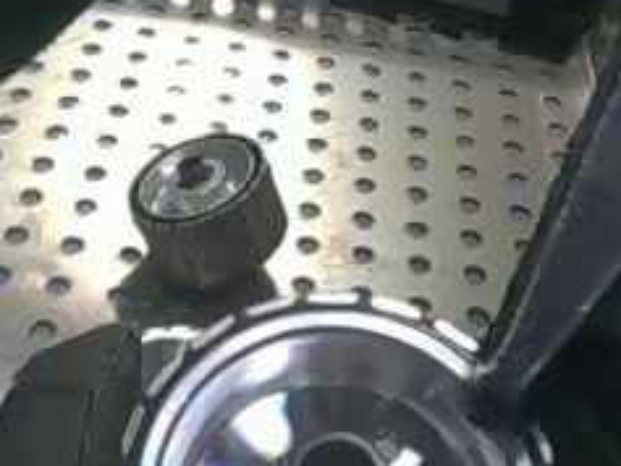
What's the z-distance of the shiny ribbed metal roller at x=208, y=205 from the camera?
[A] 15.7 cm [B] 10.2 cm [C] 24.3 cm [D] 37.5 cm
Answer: [C] 24.3 cm
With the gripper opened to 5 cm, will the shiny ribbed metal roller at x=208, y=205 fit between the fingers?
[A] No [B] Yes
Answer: [B] Yes
